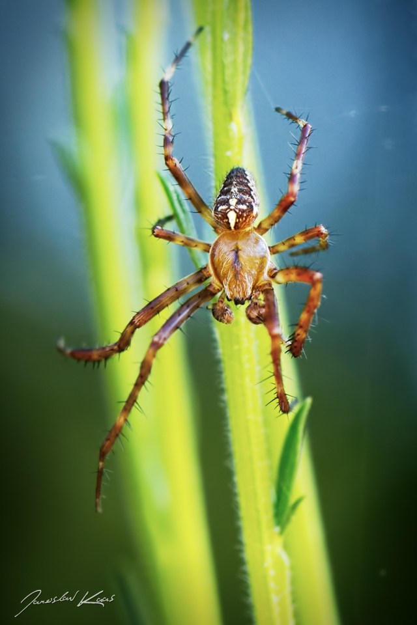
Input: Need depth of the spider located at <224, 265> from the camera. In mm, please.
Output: 48 mm.
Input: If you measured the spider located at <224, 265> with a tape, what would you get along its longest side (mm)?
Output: 25 mm.
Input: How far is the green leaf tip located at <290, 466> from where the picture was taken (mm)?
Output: 40 mm.
